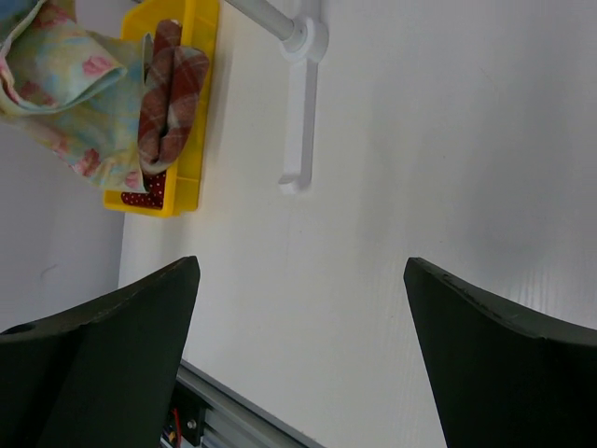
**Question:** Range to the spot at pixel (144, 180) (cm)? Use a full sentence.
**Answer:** Relative to the camera, the spot at pixel (144, 180) sits at a depth of 55.2 centimeters.

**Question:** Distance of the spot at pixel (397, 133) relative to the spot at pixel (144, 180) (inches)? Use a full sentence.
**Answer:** The segment joining the spot at pixel (144, 180) and the spot at pixel (397, 133) has a length of 15.2 inches.

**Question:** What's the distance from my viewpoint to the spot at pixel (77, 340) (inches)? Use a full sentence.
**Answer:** The spot at pixel (77, 340) has a depth from the camera of 2.7 inches.

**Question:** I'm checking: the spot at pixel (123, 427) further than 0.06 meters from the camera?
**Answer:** yes

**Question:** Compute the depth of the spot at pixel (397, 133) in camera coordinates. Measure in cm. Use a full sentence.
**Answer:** The range from the camera to the spot at pixel (397, 133) is 36.5 centimeters.

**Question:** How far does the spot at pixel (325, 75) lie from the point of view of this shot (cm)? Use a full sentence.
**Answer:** The spot at pixel (325, 75) appears at a camera distance of 43.3 centimeters.

